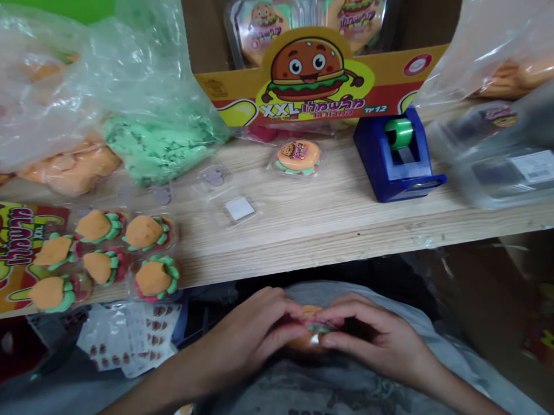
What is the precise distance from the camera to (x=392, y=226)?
0.784 feet

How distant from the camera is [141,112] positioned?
0.27 meters

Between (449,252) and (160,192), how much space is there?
80.8 centimetres

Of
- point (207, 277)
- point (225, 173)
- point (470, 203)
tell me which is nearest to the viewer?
point (470, 203)

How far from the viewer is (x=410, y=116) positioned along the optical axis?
0.20m

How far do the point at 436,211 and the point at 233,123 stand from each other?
0.970 ft

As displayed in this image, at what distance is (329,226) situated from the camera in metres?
0.26

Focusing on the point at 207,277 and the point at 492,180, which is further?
the point at 207,277

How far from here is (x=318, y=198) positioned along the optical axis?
272mm

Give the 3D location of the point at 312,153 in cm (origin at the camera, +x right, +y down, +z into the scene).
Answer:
(5.0, -9.9, 24.5)

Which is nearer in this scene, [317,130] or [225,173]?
[317,130]

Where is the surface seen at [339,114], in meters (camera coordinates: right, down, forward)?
(0.067, -0.131, 0.186)

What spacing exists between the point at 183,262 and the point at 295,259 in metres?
0.18

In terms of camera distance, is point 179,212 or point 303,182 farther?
point 179,212

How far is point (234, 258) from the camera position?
0.28 metres

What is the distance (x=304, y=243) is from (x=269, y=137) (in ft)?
0.78

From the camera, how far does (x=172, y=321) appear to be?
57.3 cm

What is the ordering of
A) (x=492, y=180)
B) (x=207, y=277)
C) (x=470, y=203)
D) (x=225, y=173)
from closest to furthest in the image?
(x=492, y=180), (x=470, y=203), (x=207, y=277), (x=225, y=173)

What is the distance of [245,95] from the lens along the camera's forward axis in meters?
0.17

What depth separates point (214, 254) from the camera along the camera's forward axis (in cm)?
29.1

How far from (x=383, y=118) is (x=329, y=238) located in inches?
8.42

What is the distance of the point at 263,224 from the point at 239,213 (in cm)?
4.6

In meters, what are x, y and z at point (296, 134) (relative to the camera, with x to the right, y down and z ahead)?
(0.034, -0.162, 0.300)
